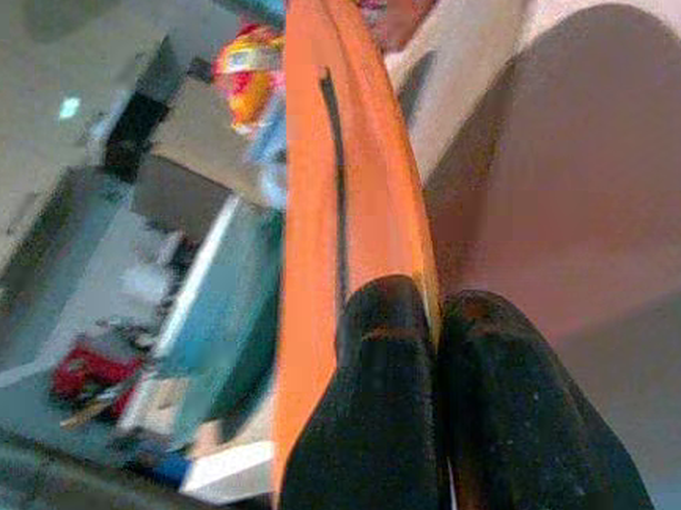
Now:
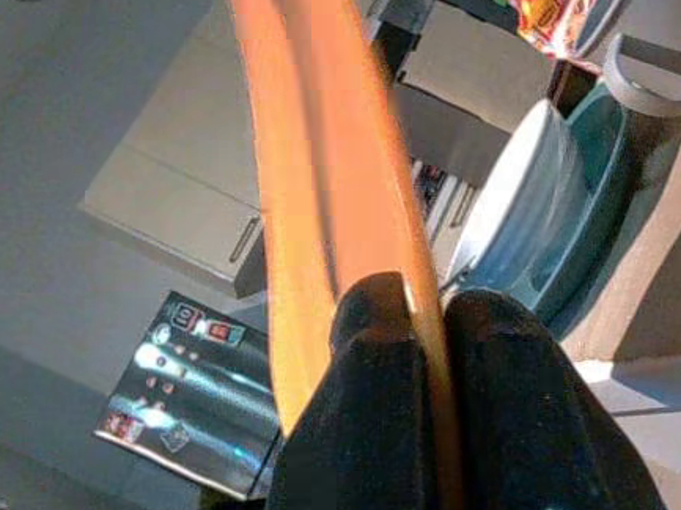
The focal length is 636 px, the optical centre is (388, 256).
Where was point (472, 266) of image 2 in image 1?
[165, 351]
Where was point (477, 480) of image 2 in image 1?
on the gripper
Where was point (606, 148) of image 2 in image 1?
hidden
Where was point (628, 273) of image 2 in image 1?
hidden
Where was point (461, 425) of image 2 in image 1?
on the gripper
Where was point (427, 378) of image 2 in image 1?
on the gripper
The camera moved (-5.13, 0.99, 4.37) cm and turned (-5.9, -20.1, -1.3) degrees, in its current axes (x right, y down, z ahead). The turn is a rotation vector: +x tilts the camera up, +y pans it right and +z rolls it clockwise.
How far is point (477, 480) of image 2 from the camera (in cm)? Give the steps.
Same point in image 1: it moves with the camera, so can't triangulate
Estimated depth ≈ 6.2 cm
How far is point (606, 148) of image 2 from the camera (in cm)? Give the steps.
Same point in image 1: hidden, so can't triangulate
Estimated depth ≈ 44.0 cm
